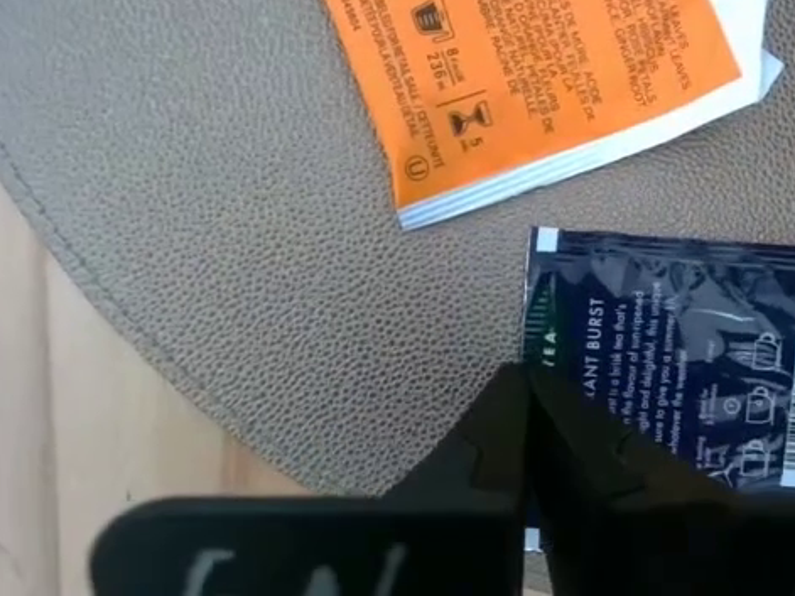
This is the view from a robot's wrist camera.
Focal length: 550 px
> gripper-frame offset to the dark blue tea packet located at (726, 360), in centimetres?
Move 3.9cm right, 0.7cm up and 0.0cm forward.
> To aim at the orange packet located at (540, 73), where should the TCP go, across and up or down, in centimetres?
Jog 0.2cm right and 6.0cm up.
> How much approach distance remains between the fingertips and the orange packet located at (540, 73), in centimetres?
About 1.4cm, forward only.
